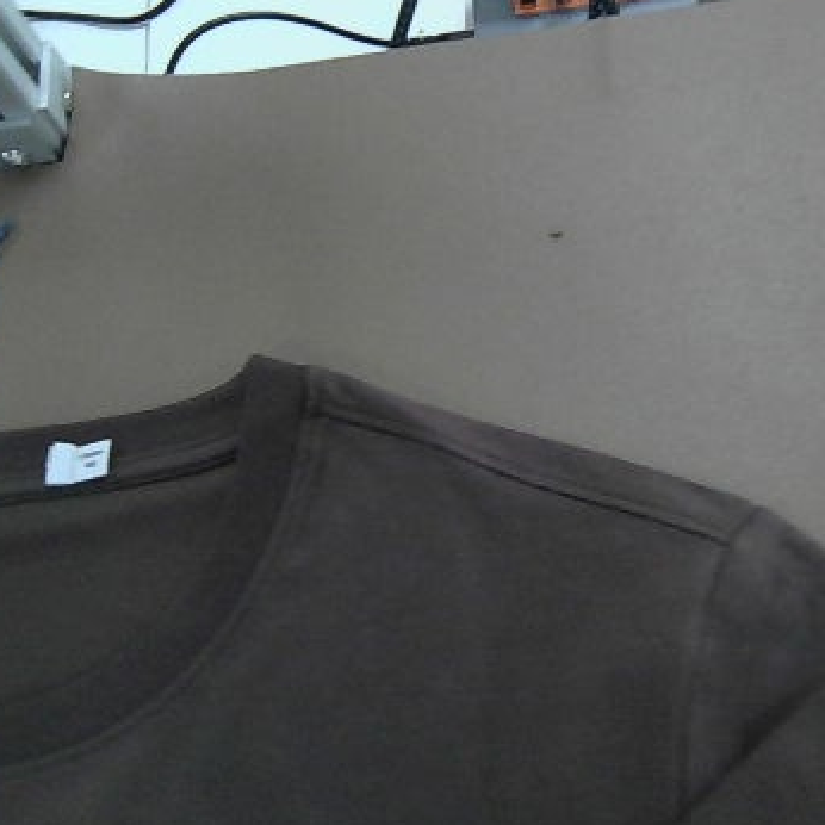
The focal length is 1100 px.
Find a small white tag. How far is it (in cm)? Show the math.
Pixel: (67, 463)
Edge pixels: (45, 464), (107, 461)
Apparent size = sqrt((107 - 45)^2 + (464 - 461)^2) = 62 px
Physical size: about 1.9 cm
Distance from the camera = focal length * physical size / apparent size = 1100 * 1.9 / 62 = 33.7 cm
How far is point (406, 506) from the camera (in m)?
0.316
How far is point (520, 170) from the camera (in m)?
0.354
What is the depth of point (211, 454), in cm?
32.7
